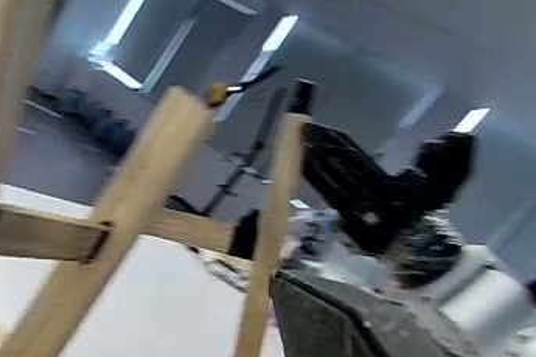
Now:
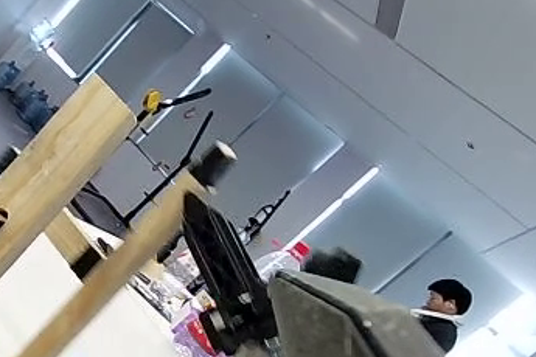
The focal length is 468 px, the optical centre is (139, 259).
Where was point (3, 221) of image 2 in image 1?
[109, 230]
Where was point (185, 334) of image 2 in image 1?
hidden
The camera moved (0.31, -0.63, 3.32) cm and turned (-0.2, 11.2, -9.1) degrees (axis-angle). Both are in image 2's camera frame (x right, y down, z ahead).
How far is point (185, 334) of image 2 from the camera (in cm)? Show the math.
In image 1: hidden, so can't triangulate
Depth ≈ 97.2 cm
